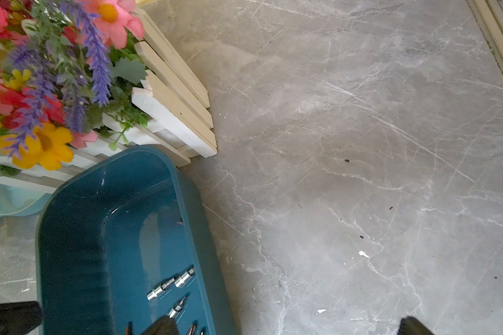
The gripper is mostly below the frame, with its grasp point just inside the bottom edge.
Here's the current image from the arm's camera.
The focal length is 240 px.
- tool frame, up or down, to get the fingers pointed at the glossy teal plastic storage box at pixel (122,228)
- down
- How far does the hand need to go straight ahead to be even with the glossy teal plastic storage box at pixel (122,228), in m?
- about 0.185 meters
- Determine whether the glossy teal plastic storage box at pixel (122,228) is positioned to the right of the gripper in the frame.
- no
